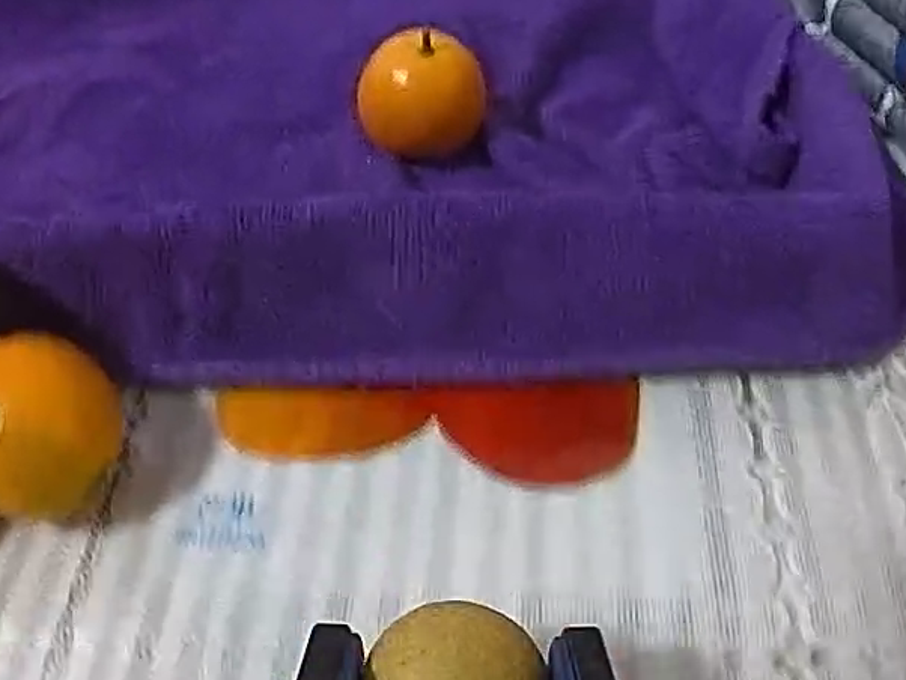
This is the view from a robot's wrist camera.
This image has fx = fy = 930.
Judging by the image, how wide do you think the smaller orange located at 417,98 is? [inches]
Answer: Just about 1.2 inches.
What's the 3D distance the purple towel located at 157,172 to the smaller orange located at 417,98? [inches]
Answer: It comes to 3.0 inches.
